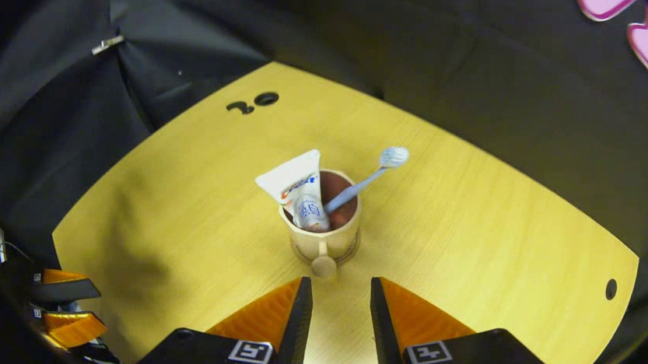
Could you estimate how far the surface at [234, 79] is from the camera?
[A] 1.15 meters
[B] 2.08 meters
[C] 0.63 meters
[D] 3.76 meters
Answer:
[C]
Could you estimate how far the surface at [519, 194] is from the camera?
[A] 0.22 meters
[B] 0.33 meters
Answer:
[B]
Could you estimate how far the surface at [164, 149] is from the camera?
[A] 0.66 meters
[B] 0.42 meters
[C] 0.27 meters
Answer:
[B]
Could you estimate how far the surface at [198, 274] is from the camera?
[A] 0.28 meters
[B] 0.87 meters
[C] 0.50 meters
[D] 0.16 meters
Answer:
[A]
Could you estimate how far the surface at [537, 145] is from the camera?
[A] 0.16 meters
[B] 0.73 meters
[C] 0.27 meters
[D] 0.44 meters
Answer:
[C]
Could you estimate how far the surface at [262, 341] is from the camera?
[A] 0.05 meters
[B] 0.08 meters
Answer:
[B]
